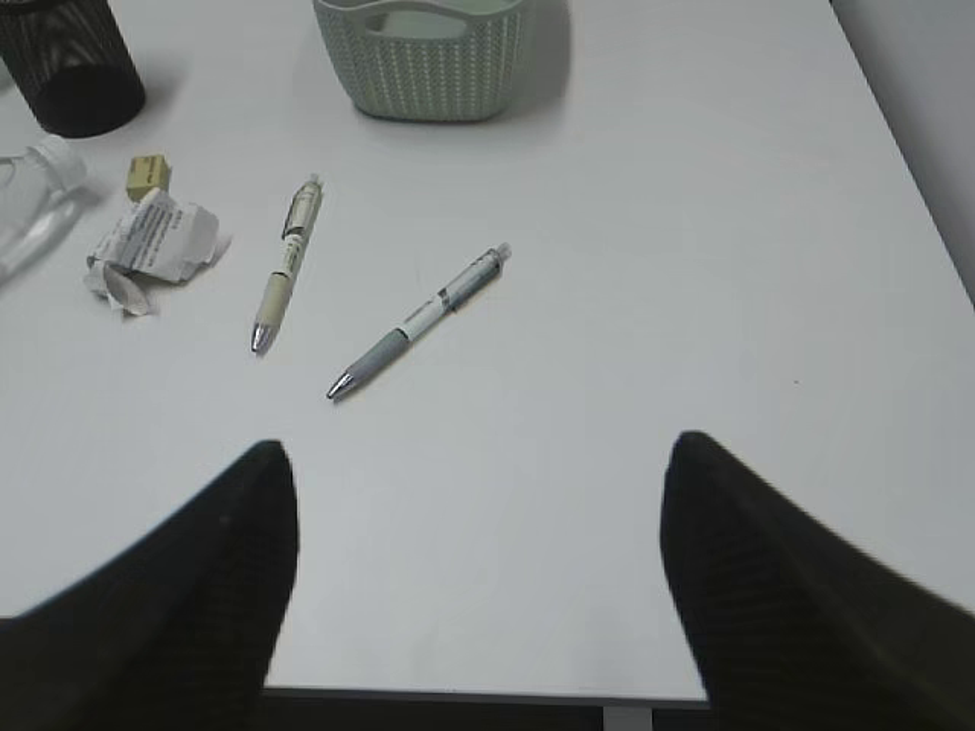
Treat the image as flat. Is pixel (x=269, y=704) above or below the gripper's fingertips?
Below
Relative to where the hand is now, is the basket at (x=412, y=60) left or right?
Left
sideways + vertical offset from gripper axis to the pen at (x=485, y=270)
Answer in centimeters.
0.7 centimetres right / 7.2 centimetres down
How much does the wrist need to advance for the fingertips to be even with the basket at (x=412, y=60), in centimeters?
41.5 centimetres
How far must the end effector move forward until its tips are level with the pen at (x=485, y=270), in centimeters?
31.4 centimetres
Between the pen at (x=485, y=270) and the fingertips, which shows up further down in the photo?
The fingertips
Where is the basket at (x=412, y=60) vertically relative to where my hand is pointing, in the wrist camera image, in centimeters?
3.6 centimetres up
